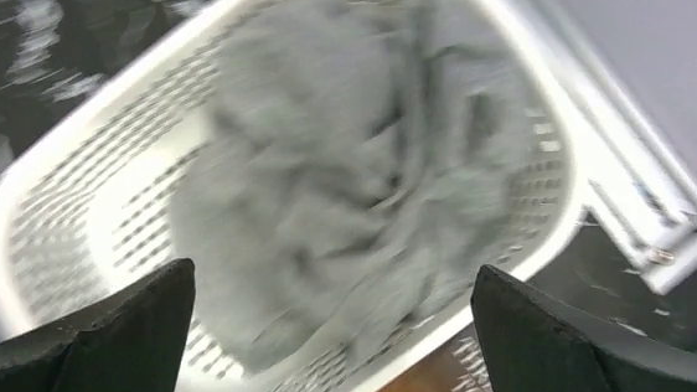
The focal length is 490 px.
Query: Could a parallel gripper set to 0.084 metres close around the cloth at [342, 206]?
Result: No
